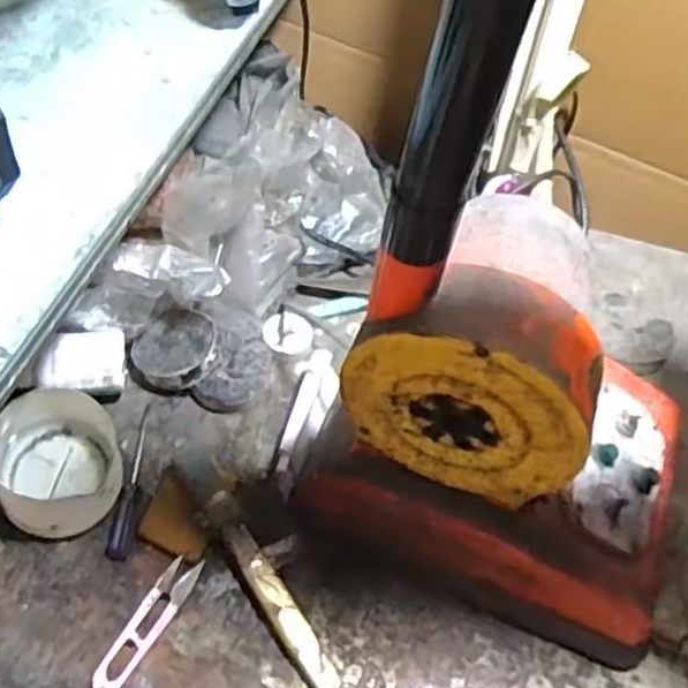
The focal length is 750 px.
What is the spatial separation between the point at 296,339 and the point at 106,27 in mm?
303

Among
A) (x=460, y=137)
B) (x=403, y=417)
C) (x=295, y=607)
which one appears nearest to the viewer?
(x=460, y=137)

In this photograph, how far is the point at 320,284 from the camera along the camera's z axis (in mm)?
676

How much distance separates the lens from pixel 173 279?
58.1 centimetres

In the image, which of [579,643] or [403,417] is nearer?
[403,417]

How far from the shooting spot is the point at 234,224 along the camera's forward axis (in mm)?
628

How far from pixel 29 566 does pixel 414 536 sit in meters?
0.265

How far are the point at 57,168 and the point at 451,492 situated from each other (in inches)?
13.07

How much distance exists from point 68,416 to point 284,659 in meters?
0.230

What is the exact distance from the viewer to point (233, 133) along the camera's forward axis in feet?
2.318

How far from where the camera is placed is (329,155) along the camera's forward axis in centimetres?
70.2

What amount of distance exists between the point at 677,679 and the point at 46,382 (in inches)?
18.43

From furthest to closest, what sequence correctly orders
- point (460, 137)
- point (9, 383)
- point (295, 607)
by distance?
1. point (295, 607)
2. point (9, 383)
3. point (460, 137)

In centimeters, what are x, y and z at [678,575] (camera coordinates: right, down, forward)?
(22.1, 15.5, 57.2)

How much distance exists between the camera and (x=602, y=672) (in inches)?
20.85

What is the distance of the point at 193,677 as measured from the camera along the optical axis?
490 millimetres

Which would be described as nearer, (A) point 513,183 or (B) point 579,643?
(B) point 579,643

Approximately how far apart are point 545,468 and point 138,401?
316mm

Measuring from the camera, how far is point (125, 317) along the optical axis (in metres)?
0.602

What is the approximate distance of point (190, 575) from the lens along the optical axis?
20.48 inches

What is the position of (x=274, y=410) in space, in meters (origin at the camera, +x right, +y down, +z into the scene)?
(-0.059, 0.052, 0.610)

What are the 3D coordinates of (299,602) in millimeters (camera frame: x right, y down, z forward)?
(-34, 172, 525)

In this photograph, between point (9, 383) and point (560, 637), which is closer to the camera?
point (9, 383)
